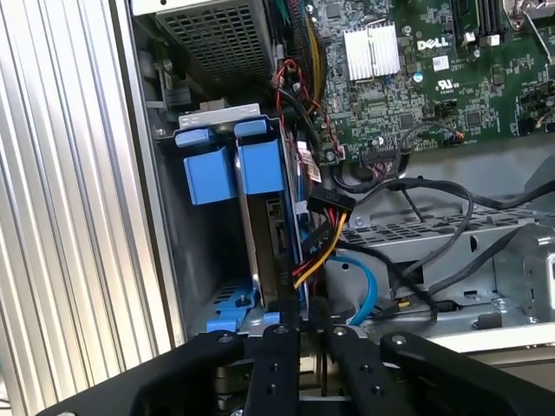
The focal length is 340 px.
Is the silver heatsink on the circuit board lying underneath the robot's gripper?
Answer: No, the heatsink is near the top of the photo, away from the gripper.
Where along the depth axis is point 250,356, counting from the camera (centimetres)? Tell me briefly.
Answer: Close to 10.8cm.
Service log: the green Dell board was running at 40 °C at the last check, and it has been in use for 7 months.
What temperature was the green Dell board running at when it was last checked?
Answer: The green Dell board was running at 40 °C.
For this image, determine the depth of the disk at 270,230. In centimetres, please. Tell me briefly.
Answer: Approximately 19.2cm.
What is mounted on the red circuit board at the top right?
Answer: The circuit board is green, not red.
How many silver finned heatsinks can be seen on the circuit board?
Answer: One heatsink.
